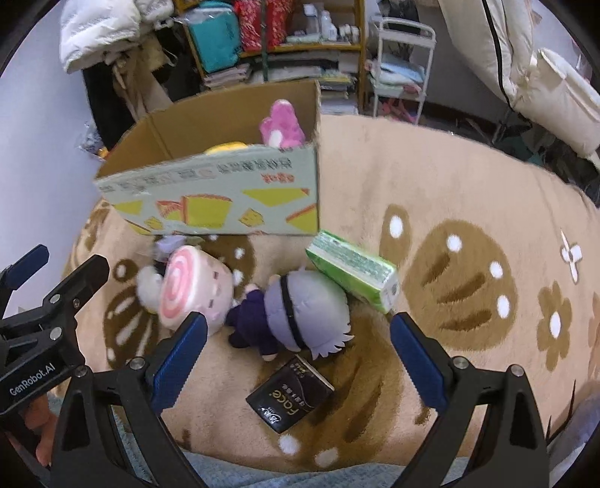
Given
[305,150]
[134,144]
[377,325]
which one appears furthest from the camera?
[134,144]

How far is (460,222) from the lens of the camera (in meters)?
0.237

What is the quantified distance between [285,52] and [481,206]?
3.024 ft

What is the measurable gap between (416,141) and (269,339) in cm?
35.6

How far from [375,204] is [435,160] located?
5.78 inches

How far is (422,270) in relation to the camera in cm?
21.8

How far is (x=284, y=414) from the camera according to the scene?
0.157m

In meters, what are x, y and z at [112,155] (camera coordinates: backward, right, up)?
(-0.194, -0.225, 0.113)

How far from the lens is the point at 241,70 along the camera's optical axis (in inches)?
28.32

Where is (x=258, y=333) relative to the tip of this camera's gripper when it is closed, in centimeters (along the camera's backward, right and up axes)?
(-5.1, -3.5, -3.3)

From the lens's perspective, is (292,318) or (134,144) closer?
(292,318)

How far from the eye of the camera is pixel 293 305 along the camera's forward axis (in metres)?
0.172

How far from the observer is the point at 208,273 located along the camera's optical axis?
0.191 meters

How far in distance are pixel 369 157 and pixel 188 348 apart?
310mm

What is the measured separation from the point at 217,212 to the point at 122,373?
0.585ft

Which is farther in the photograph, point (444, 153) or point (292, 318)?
point (444, 153)

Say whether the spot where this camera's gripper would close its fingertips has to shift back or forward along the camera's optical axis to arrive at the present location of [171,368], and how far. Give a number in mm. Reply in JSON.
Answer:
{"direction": "back", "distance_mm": 60}

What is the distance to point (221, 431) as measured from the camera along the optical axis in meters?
0.166

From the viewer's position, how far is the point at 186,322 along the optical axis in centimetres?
9.5

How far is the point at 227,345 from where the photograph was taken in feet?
0.674

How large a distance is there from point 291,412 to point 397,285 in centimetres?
13.7

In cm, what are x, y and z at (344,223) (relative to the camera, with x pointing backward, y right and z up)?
(-25.0, 5.0, 2.8)

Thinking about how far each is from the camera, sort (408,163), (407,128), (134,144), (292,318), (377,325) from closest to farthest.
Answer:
1. (292,318)
2. (377,325)
3. (134,144)
4. (408,163)
5. (407,128)

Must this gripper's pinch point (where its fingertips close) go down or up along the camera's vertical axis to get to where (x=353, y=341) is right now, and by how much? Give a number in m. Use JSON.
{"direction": "down", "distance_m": 0.046}

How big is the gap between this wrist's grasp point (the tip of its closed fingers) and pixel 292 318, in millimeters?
43

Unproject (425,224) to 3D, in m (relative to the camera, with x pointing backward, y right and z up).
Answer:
(-0.241, 0.147, 0.030)

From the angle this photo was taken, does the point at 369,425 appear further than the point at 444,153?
No
